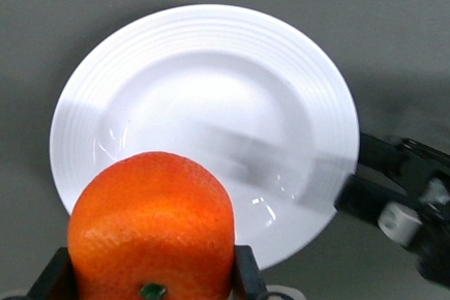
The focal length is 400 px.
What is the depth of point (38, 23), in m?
0.283
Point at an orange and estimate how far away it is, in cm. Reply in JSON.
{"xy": [151, 237], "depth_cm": 13.0}
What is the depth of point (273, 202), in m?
0.322
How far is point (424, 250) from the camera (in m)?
0.207
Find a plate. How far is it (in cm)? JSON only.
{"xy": [222, 87], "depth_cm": 29.3}
